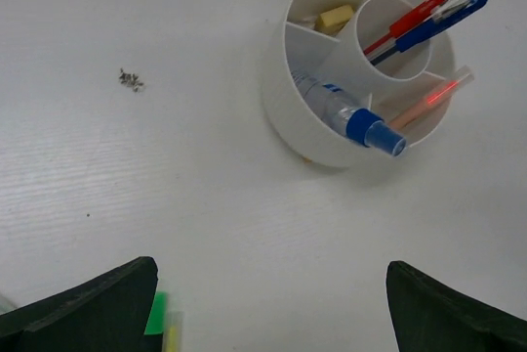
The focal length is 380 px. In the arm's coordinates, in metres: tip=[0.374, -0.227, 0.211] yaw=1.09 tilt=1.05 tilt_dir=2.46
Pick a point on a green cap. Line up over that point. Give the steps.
Green cap: at (155, 327)
Spot straight below the gripper: (204, 269)
Offset right in the image ≈ -0.038 m
Offset up in the image ≈ -0.046 m
Image right, in the arm's axes = (cos(yaw), sin(yaw)) = (cos(1.09), sin(1.09)) = (0.462, 0.887)
Image up, in the arm's axes = (-sin(yaw), cos(yaw)) = (-0.887, 0.462)
Move = offset right × image right + offset up × image up = -0.038 × (0.462, 0.887) + (-0.046) × (-0.887, 0.462) = (0.023, -0.055) m
New position = tip + move = (0.374, -0.227) + (0.023, -0.055) = (0.397, -0.282) m
Length of the move = √(0.023² + (-0.055)²) = 0.060 m
Already lined up (within 0.02 m)? 0.060 ≥ 0.02, so no
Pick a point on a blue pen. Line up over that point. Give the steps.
Blue pen: at (435, 25)
Spot straight below the gripper: (204, 269)
Offset right in the image ≈ 0.131 m
Offset up in the image ≈ 0.166 m
Image right, in the arm's axes = (cos(yaw), sin(yaw)) = (cos(1.09), sin(1.09)) = (0.462, 0.887)
Image up, in the arm's axes = (-sin(yaw), cos(yaw)) = (-0.887, 0.462)
Move = offset right × image right + offset up × image up = 0.131 × (0.462, 0.887) + 0.166 × (-0.887, 0.462) = (-0.087, 0.193) m
New position = tip + move = (0.374, -0.227) + (-0.087, 0.193) = (0.287, -0.034) m
Length of the move = √((-0.087)² + 0.193²) = 0.212 m
Already lined up (within 0.02 m)? 0.212 ≥ 0.02, so no
